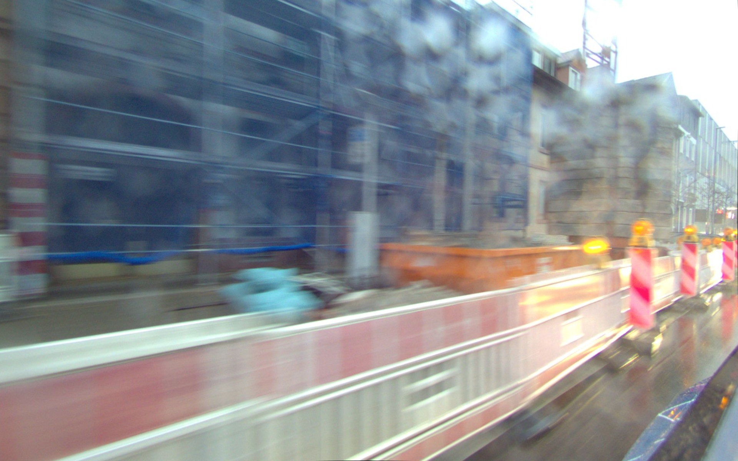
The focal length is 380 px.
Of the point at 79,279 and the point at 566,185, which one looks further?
the point at 566,185

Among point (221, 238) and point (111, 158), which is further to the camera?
point (221, 238)

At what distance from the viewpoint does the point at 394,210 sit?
1271cm

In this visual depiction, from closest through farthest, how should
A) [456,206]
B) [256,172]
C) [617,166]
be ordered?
[256,172] → [617,166] → [456,206]

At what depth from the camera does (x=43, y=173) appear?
685 centimetres

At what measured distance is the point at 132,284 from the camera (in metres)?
7.20

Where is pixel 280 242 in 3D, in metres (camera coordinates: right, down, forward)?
(-2.18, 0.42, 9.98)

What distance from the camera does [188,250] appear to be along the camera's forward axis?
327 inches

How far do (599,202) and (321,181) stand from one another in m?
7.59

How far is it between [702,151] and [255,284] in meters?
59.5

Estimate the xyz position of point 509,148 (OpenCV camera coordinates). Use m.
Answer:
(6.59, -3.39, 17.32)

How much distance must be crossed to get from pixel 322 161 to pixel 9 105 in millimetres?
5600

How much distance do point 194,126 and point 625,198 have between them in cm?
1051

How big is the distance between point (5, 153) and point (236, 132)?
12.4 feet

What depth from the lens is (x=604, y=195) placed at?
1031 cm

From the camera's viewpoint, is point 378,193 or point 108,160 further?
point 378,193

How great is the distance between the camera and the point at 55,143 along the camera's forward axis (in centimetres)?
572

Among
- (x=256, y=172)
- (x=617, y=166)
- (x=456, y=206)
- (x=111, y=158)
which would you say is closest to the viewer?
(x=111, y=158)

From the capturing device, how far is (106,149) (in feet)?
20.2

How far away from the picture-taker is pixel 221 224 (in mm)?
7291

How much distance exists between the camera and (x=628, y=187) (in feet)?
32.9

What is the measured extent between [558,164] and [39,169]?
38.8 ft

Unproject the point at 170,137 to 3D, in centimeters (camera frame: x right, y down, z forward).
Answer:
(-426, -188, 840)
